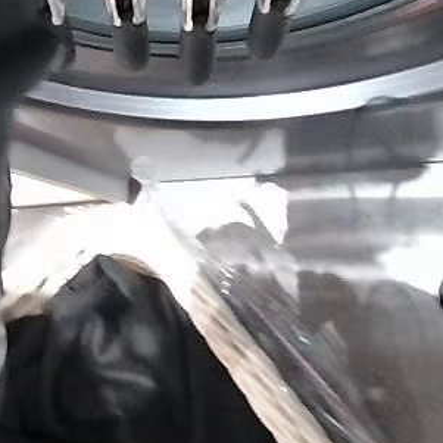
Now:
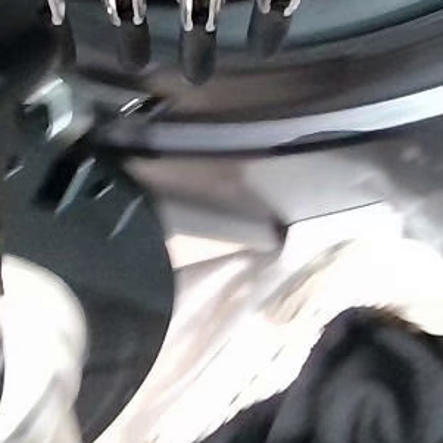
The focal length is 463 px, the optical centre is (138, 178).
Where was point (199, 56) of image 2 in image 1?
on the gripper
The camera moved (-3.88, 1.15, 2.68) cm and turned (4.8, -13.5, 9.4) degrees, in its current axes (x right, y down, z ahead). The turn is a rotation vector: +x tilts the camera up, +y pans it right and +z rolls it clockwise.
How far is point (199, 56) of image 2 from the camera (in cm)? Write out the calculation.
In image 1: it moves with the camera, so can't triangulate
Depth by eye ~ 16.2 cm
